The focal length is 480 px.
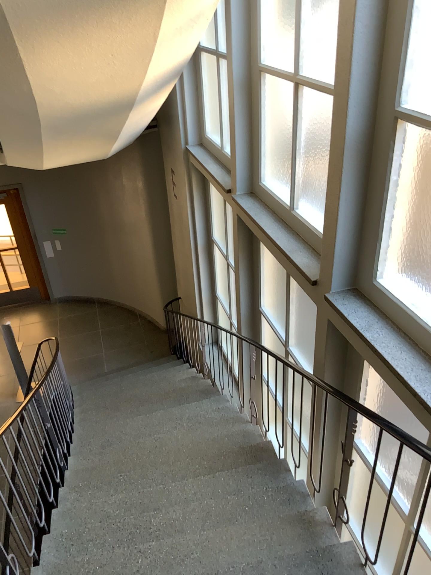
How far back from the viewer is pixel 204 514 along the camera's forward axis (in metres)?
2.84

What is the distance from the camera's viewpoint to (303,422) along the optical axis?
3.07 m

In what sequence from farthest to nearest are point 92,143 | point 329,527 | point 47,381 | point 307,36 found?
point 92,143 > point 47,381 > point 307,36 > point 329,527

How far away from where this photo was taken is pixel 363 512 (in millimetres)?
2203

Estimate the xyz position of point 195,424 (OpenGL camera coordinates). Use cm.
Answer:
(-18, -132, -443)

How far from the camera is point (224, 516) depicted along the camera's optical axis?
9.17ft

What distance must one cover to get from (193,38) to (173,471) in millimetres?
3017

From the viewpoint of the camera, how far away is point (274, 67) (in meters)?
3.21

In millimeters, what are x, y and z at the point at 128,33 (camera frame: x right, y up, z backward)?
(-479, 1370, -2652)

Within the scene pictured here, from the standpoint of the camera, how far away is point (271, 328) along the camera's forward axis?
4285 millimetres

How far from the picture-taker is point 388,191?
7.57 ft

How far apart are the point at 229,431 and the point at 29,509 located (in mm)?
1886

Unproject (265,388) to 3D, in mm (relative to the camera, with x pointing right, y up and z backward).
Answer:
(418, -890, -3975)

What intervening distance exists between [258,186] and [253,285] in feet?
3.40

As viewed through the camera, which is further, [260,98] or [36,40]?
[260,98]

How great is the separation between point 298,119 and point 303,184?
1.33 feet

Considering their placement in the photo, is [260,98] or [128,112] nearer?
[260,98]

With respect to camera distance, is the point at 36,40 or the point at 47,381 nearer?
the point at 36,40

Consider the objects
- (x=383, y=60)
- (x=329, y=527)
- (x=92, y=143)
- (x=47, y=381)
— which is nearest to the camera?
(x=383, y=60)

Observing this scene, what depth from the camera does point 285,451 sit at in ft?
11.1

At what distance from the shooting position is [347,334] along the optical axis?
2.58 m

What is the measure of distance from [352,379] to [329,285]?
2.08 ft

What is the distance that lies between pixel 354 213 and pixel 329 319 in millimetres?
665
